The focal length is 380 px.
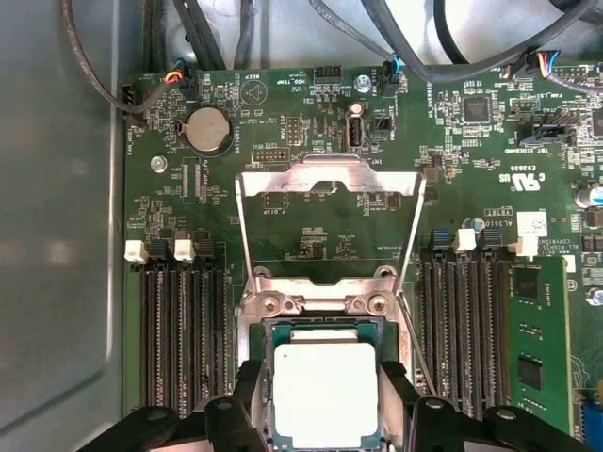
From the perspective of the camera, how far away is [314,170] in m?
0.123

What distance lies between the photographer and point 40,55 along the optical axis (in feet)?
0.403

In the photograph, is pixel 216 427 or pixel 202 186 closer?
pixel 216 427

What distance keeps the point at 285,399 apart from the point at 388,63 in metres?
0.146

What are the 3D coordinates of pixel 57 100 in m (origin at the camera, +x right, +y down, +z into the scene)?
(-0.085, -0.046, 0.131)

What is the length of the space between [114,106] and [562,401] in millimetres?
214

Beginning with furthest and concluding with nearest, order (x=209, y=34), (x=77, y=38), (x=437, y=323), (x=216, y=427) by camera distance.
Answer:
(x=209, y=34), (x=437, y=323), (x=77, y=38), (x=216, y=427)

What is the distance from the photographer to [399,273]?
16.2cm

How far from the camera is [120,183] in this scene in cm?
16.9

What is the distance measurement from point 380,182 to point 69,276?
117mm

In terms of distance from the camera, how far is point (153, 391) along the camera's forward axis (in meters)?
0.164

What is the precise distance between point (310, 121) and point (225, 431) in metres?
0.130

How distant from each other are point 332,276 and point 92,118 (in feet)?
0.394

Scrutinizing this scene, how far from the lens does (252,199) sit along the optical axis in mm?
170

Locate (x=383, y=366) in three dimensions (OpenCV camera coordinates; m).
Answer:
(0.033, 0.053, 0.146)

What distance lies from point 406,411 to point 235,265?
0.302 ft

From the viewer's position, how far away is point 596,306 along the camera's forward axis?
6.42 inches

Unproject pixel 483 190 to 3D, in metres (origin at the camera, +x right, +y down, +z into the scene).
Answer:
(0.083, -0.018, 0.168)

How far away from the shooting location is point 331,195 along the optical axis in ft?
0.555

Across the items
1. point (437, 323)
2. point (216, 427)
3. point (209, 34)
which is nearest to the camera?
point (216, 427)

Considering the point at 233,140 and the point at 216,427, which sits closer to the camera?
the point at 216,427

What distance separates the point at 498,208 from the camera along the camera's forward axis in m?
0.167

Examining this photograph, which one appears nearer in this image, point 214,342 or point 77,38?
point 77,38
